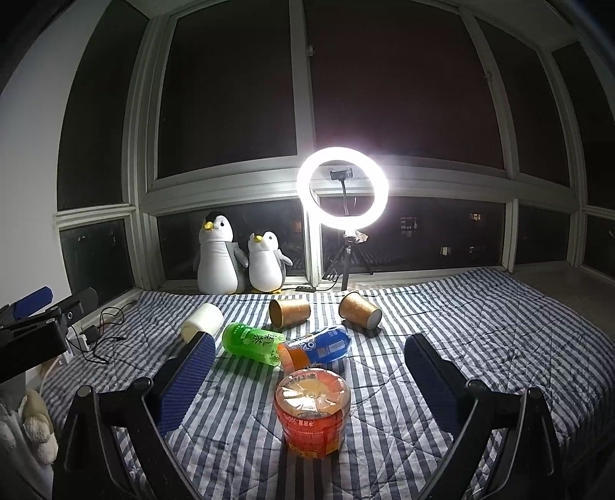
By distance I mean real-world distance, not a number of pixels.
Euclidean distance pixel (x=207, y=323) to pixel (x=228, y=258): 331 millimeters.
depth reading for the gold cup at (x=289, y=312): 542 millimeters.
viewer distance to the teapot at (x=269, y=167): Can't see any teapot.
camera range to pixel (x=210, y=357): 106 millimeters.
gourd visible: No.
